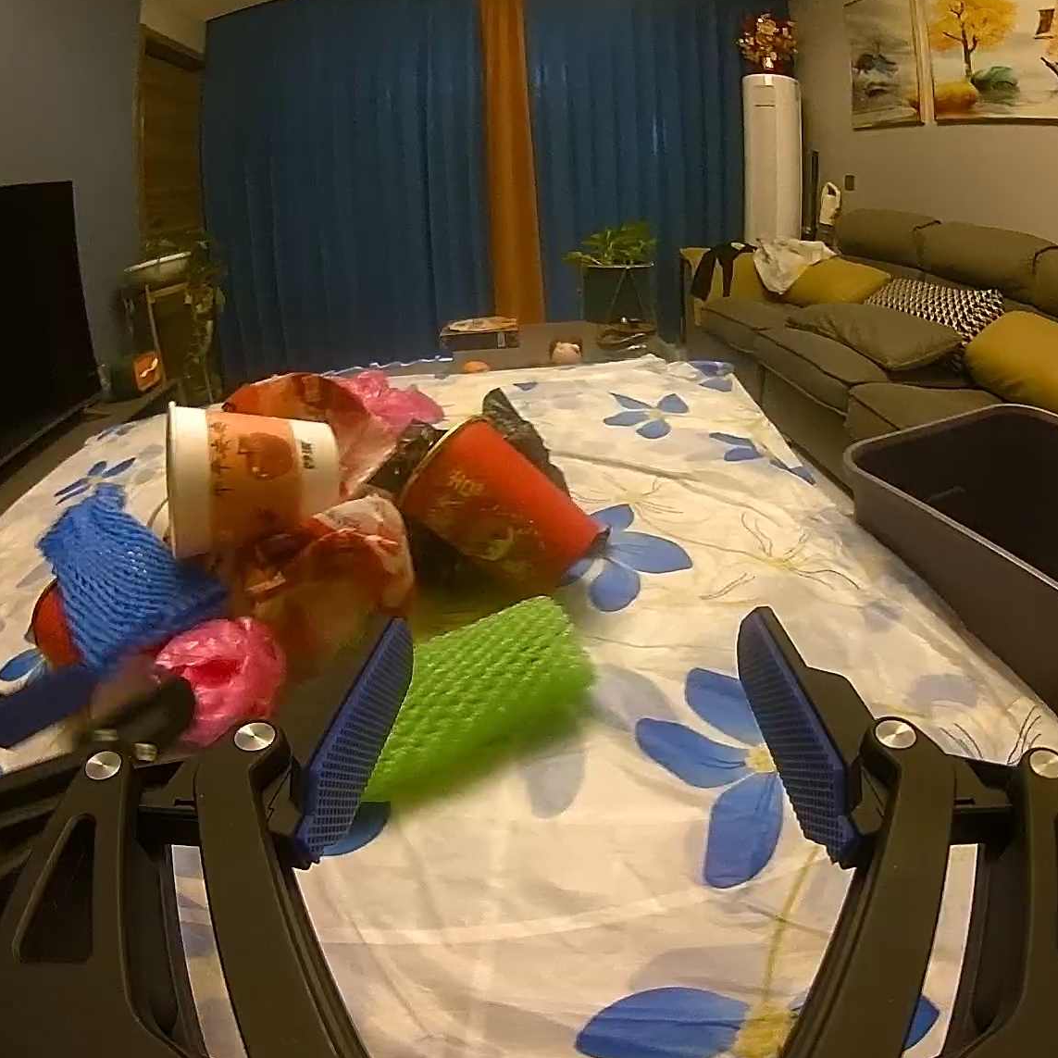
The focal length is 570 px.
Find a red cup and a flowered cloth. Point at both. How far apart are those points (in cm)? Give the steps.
Red cup: pixel (475, 491), depth ≈ 25.5 cm
Flowered cloth: pixel (624, 901), depth ≈ 14.6 cm
Gap across the image ≈ 14.3 cm
Depth gap = 25.5 − 14.6 = 10.9 cm
Total distance = √(gap across the image² + depth gap²) = √(14.3² + 10.9²) = 18.0 cm
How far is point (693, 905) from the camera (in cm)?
14.2
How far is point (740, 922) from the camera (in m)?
0.134
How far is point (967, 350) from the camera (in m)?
1.473
